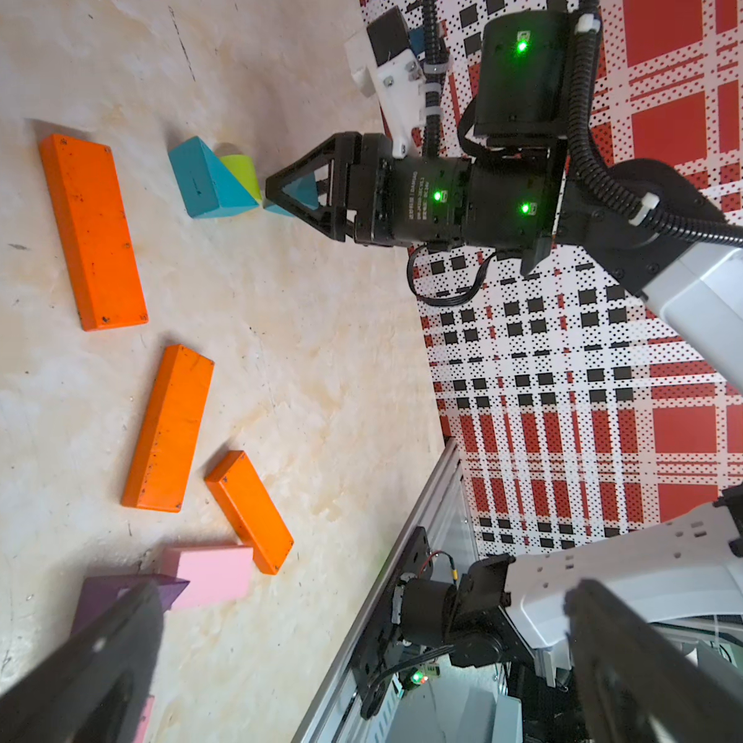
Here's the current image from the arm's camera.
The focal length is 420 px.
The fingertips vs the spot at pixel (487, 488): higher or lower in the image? lower
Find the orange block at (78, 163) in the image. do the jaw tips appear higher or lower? lower
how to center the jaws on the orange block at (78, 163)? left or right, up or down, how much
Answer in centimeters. left 14.1 cm; up 7.9 cm
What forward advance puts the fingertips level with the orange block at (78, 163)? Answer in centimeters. ~16.5 cm
